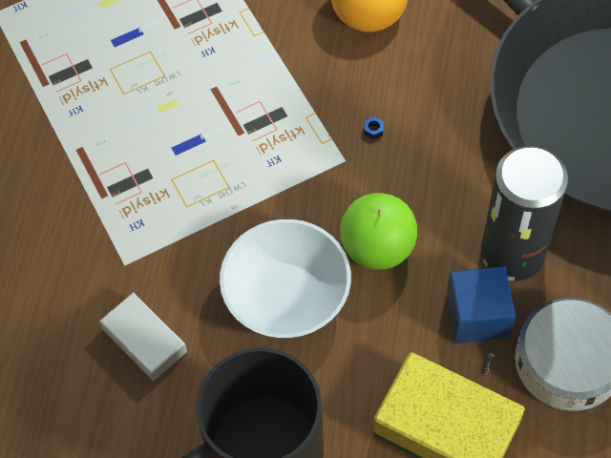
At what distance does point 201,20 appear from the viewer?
3.994 feet

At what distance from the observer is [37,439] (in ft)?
3.395

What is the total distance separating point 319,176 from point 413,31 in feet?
0.572

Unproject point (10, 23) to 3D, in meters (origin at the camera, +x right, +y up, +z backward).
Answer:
(-0.273, 0.190, -1.222)

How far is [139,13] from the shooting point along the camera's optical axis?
122.3 centimetres

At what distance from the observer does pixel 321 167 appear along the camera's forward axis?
1141mm

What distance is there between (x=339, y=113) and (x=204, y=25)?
0.513ft

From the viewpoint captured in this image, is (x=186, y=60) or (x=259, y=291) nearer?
(x=259, y=291)

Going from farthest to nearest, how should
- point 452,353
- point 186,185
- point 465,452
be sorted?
point 186,185 → point 452,353 → point 465,452

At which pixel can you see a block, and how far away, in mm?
(480,304), 1029 mm

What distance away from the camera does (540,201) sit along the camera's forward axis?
969 mm

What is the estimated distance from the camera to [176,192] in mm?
1134

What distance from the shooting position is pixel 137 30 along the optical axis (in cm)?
121.4

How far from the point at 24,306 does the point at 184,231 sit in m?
0.146

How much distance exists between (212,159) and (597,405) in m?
0.384

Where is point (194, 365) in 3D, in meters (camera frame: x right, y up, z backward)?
(-0.089, -0.110, -1.060)

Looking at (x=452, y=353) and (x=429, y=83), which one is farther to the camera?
(x=429, y=83)

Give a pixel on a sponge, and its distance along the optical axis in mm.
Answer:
(445, 414), 997 mm

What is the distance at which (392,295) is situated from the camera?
1.084 metres
